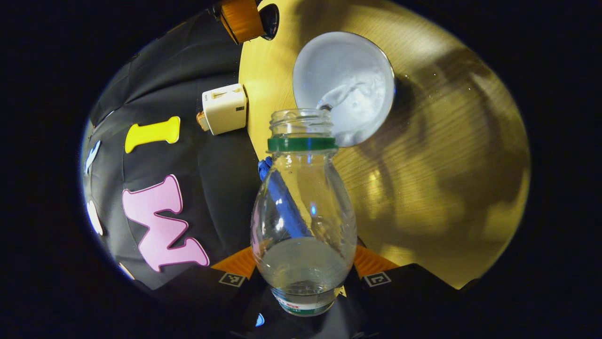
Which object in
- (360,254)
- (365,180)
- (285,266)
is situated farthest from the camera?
(365,180)

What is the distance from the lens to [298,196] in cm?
6.9

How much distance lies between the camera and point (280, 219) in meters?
0.069

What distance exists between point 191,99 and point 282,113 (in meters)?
0.641

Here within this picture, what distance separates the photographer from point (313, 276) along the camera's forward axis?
0.201 feet

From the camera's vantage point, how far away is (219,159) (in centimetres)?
46.0

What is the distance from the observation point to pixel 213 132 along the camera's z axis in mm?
477

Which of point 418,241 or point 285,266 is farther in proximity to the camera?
point 418,241

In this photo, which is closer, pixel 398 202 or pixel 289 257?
pixel 289 257

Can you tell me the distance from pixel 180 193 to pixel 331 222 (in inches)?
19.20

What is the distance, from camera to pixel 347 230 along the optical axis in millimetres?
72

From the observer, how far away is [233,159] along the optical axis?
1.575 feet

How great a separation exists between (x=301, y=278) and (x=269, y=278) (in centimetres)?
2.0

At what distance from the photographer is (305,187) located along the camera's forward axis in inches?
2.78

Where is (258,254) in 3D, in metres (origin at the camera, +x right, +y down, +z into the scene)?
(-0.024, 0.054, 0.071)

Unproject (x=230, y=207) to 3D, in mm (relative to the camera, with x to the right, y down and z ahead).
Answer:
(-215, 122, 410)

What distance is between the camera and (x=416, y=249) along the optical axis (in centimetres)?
9.9

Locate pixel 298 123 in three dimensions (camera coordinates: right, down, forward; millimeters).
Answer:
(-2, -28, 72)

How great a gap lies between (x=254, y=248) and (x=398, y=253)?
0.156 m

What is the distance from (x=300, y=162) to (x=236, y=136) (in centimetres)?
53.9

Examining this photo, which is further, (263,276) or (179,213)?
(179,213)

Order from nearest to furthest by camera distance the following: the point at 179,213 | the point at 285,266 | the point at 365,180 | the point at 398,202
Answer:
the point at 285,266
the point at 398,202
the point at 365,180
the point at 179,213

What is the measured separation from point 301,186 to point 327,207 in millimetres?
17
